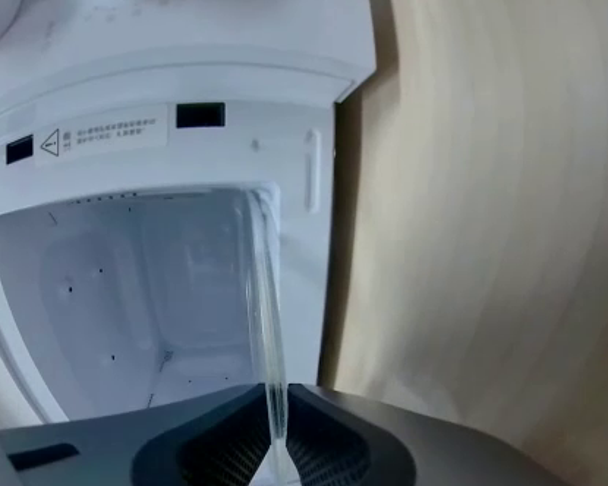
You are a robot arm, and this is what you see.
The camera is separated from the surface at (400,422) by 6 cm.
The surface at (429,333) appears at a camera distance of 9 cm.
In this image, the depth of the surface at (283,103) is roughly 11 cm.
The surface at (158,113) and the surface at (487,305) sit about 16 cm from each other.
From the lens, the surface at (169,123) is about 9 cm away.
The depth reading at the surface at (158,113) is 9 cm.
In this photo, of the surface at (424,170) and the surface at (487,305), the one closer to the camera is the surface at (487,305).
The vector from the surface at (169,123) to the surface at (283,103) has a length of 6 cm.
